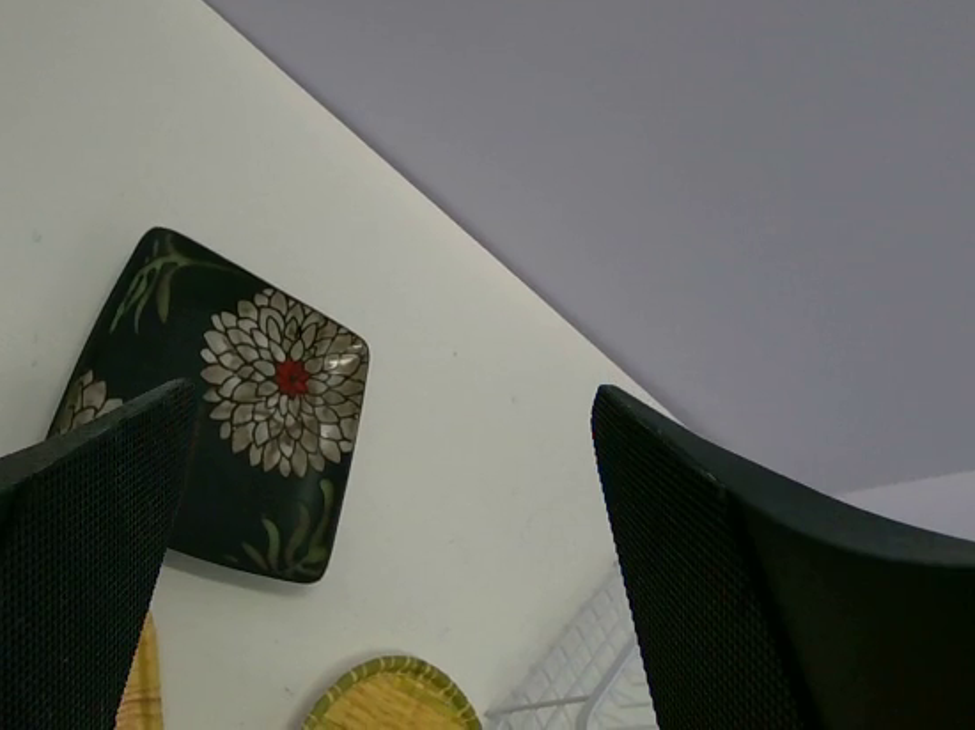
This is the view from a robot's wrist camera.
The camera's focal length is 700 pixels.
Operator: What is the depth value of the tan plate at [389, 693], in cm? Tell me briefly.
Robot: 45.9 centimetres from the camera.
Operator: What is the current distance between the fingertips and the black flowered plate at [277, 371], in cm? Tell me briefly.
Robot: About 36.5 centimetres straight-line.
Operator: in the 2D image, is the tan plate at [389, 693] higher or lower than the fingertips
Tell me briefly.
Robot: The tan plate at [389, 693] is lower in the 2D image.
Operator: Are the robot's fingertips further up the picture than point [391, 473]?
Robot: Yes.
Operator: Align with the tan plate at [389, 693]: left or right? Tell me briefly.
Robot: Pretty sure it's left.
